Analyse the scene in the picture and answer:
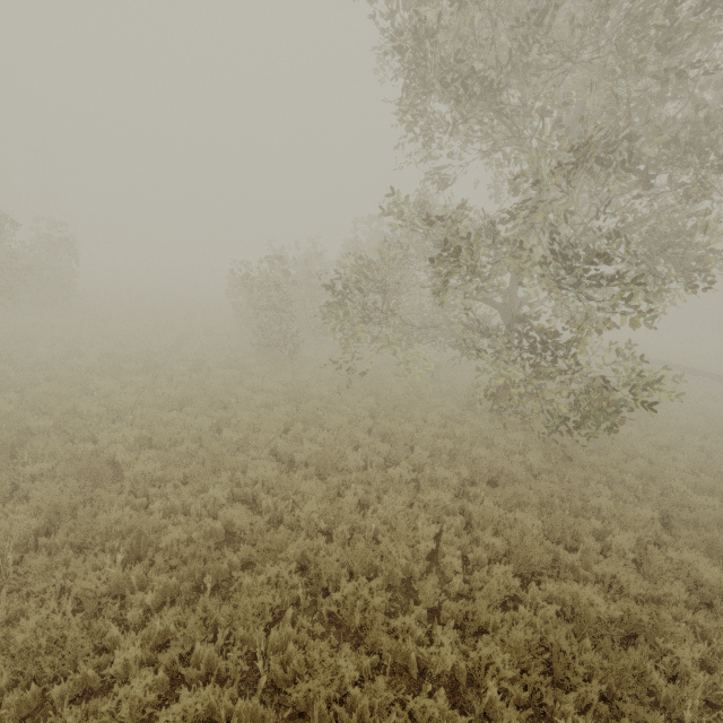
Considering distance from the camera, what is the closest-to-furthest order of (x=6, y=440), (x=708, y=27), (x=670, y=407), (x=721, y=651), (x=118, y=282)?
(x=721, y=651) < (x=708, y=27) < (x=6, y=440) < (x=670, y=407) < (x=118, y=282)

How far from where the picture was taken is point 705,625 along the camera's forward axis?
17.5 feet

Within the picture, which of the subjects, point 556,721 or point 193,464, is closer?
point 556,721

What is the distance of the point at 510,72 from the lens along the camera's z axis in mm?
6188

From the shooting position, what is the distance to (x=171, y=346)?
15867 mm

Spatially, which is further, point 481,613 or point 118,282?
point 118,282

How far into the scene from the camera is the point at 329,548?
6020mm

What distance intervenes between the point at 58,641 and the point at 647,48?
11.3 m

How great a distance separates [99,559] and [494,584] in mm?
5848

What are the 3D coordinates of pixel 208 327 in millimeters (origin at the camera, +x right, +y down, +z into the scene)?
(-8594, -1935, 20297)

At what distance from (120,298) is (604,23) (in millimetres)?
28859

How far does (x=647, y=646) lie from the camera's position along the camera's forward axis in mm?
5023

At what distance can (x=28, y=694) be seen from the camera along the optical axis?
363 cm

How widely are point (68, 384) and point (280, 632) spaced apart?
404 inches

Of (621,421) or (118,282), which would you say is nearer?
(621,421)

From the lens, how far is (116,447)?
26.2 ft

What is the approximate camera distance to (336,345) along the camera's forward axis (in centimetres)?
2027

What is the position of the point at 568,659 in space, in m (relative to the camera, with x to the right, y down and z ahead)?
(2.65, 3.80, 4.62)

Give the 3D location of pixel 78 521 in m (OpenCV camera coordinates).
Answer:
(-4.47, 2.53, 5.71)

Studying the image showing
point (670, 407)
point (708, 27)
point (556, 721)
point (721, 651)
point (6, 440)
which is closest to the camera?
point (556, 721)

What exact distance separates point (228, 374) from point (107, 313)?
40.4 ft
